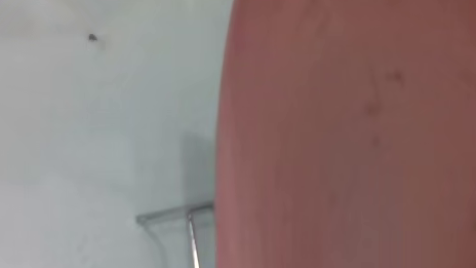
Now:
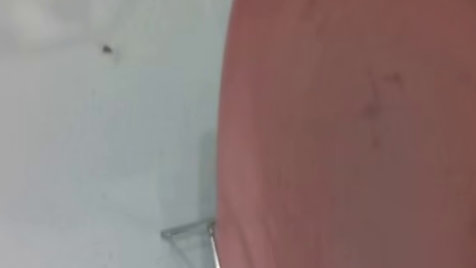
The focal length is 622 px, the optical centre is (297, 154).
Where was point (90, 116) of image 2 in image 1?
[74, 102]
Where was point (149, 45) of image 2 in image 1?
[134, 37]
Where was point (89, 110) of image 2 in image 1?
[73, 96]
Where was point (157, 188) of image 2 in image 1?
[135, 175]
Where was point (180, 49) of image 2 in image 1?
[163, 43]
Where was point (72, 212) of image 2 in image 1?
[51, 193]
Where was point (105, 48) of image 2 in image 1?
[91, 37]
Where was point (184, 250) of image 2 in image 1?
[157, 234]
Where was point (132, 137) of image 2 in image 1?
[113, 124]
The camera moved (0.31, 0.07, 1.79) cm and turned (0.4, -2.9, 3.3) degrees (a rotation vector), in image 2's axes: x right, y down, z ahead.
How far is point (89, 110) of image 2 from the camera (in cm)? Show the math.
Same point in image 1: (73, 96)
Lens distortion: small
Corrected for the turn = (73, 96) rotated by (-0.4, 2.9, -3.3) degrees = (105, 113)
Parallax in x = 105 − 89 = 16 px
Pixels from centre = 105 − 297 = -192 px
Depth = (focal length × move right − pixels from centre × move ahead) / parallax = (622 × 0.31 − (-192) × 1.79) / 16 = (192.82 − (-343.68)) / 16 = 536.5 / 16 = 33.5 cm
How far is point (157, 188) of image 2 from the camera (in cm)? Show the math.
Same point in image 1: (135, 175)
Lens distortion: small
Corrected for the turn = (135, 175) rotated by (-0.4, 2.9, -3.3) degrees = (170, 187)
Parallax in x = 170 − 157 = 13 px
Pixels from centre = 170 − 297 = -127 px
Depth = (focal length × move right − pixels from centre × move ahead) / parallax = (622 × 0.31 − (-127) × 1.79) / 13 = (192.82 − (-227.33)) / 13 = 420.15 / 13 = 32.3 cm
